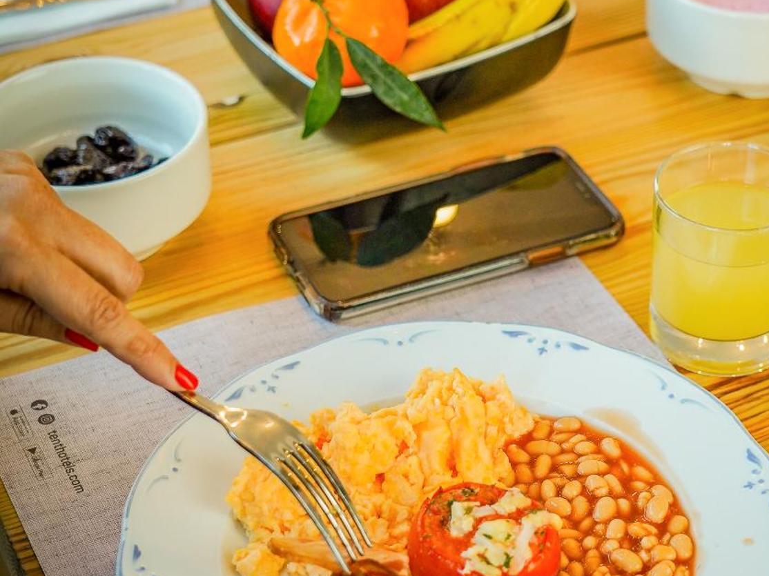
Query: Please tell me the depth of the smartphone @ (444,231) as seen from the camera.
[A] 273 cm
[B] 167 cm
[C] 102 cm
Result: C
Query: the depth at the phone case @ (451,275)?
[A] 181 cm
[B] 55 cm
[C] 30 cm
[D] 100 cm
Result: D
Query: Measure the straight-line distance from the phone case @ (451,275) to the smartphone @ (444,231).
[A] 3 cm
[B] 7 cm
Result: A
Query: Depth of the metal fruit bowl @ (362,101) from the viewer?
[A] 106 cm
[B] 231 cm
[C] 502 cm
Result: A
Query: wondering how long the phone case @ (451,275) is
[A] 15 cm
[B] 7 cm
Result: A
